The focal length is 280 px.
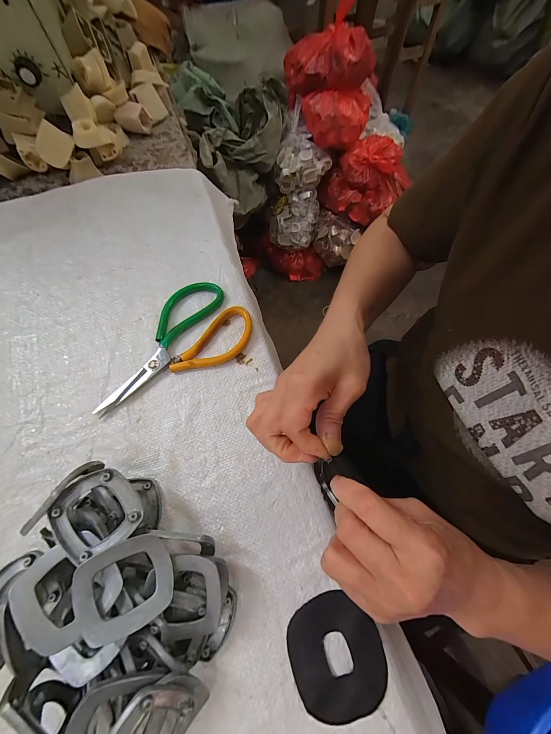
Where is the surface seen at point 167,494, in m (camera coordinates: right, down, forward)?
(-0.105, 0.126, 0.276)

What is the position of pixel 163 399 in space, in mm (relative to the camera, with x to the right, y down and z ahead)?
(-124, 36, 313)

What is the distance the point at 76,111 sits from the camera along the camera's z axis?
1.368 ft

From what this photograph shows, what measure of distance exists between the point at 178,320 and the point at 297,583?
301mm

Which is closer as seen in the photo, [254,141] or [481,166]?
[481,166]

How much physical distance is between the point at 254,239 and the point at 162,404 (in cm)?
106.3

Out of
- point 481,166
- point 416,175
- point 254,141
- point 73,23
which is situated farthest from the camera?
point 416,175

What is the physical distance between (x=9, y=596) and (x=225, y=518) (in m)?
0.15

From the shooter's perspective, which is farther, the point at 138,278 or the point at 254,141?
the point at 254,141

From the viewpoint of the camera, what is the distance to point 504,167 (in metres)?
0.19

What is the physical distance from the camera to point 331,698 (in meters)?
0.22

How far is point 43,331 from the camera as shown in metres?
0.35

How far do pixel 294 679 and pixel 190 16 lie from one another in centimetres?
149.3

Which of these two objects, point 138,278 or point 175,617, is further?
point 138,278

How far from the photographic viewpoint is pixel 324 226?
3.683ft

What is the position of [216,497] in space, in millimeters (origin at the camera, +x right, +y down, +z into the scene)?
(-58, 128, 275)

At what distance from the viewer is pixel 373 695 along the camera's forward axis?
215 mm

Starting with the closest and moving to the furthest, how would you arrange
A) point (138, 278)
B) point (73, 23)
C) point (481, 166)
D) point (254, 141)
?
1. point (481, 166)
2. point (138, 278)
3. point (73, 23)
4. point (254, 141)

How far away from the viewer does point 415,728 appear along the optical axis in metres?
0.21

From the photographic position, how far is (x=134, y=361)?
0.33 metres

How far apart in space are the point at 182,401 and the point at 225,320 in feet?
0.36

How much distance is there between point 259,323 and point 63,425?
243 mm

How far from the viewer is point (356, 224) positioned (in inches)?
42.43
